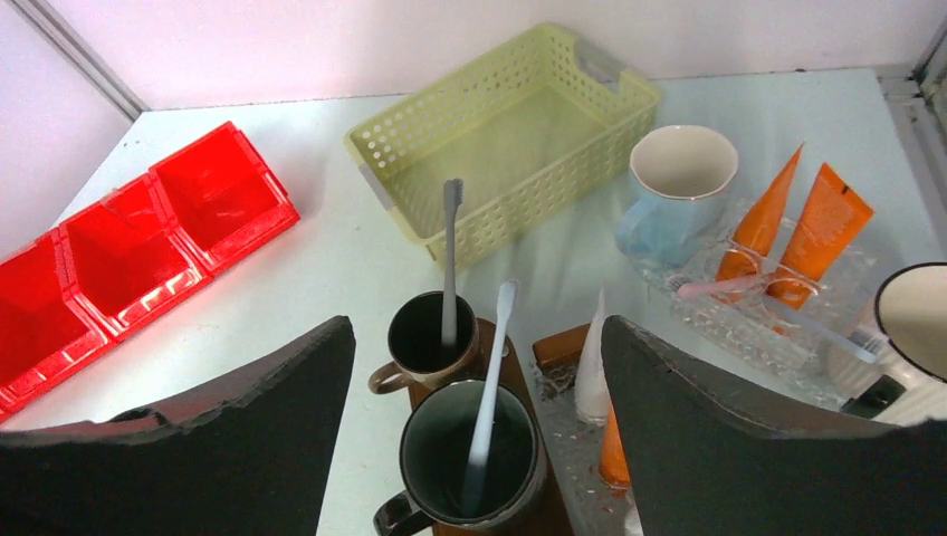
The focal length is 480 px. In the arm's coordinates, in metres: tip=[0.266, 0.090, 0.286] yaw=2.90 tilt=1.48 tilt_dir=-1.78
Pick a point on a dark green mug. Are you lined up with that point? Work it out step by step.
Dark green mug: pixel (434, 446)
Going straight down, the gripper lands at: (564, 481)
Error right in the picture ≈ -0.081 m
Error up in the picture ≈ 0.014 m
Picture right, in the arm's axes = (cos(yaw), sin(yaw)) = (cos(2.90), sin(2.90)) = (-0.971, 0.239)
Picture up, in the arm's axes = (-sin(yaw), cos(yaw)) = (-0.239, -0.971)
Move = error right · picture right + error up · picture up = -0.081 · (-0.971, 0.239) + 0.014 · (-0.239, -0.971) = (0.075, -0.033) m
New position = tip + move = (0.266, 0.090) + (0.075, -0.033) = (0.341, 0.057) m
Length of the move = √(0.075² + (-0.033)²) = 0.082 m
Lined up (within 0.02 m)? 0.082 ≥ 0.02, so no
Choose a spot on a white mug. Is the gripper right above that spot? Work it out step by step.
White mug: pixel (916, 324)
Going straight down, the gripper lands at: (564, 481)
Error right in the picture ≈ 0.237 m
Error up in the picture ≈ 0.073 m
Picture right, in the arm's axes = (cos(yaw), sin(yaw)) = (cos(2.90), sin(2.90)) = (-0.971, 0.239)
Picture up, in the arm's axes = (-sin(yaw), cos(yaw)) = (-0.239, -0.971)
Move = error right · picture right + error up · picture up = 0.237 · (-0.971, 0.239) + 0.073 · (-0.239, -0.971) = (-0.248, -0.014) m
New position = tip + move = (0.266, 0.090) + (-0.248, -0.014) = (0.018, 0.076) m
Length of the move = √((-0.248)² + (-0.014)²) = 0.248 m
Lined up (within 0.02 m)? 0.248 ≥ 0.02, so no
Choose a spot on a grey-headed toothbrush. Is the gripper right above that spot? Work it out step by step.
Grey-headed toothbrush: pixel (450, 247)
Going straight down, the gripper lands at: (564, 481)
Error right in the picture ≈ -0.053 m
Error up in the picture ≈ 0.132 m
Picture right, in the arm's axes = (cos(yaw), sin(yaw)) = (cos(2.90), sin(2.90)) = (-0.971, 0.239)
Picture up, in the arm's axes = (-sin(yaw), cos(yaw)) = (-0.239, -0.971)
Move = error right · picture right + error up · picture up = -0.053 · (-0.971, 0.239) + 0.132 · (-0.239, -0.971) = (0.020, -0.141) m
New position = tip + move = (0.266, 0.090) + (0.020, -0.141) = (0.286, -0.051) m
Length of the move = √(0.020² + (-0.141)²) = 0.142 m
Lined up (within 0.02 m)? 0.142 ≥ 0.02, so no
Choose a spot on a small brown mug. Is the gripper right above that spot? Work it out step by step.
Small brown mug: pixel (429, 335)
Going straight down, the gripper lands at: (564, 481)
Error right in the picture ≈ -0.091 m
Error up in the picture ≈ 0.101 m
Picture right, in the arm's axes = (cos(yaw), sin(yaw)) = (cos(2.90), sin(2.90)) = (-0.971, 0.239)
Picture up, in the arm's axes = (-sin(yaw), cos(yaw)) = (-0.239, -0.971)
Move = error right · picture right + error up · picture up = -0.091 · (-0.971, 0.239) + 0.101 · (-0.239, -0.971) = (0.064, -0.120) m
New position = tip + move = (0.266, 0.090) + (0.064, -0.120) = (0.330, -0.030) m
Length of the move = √(0.064² + (-0.120)²) = 0.136 m
Lined up (within 0.02 m)? 0.136 ≥ 0.02, so no
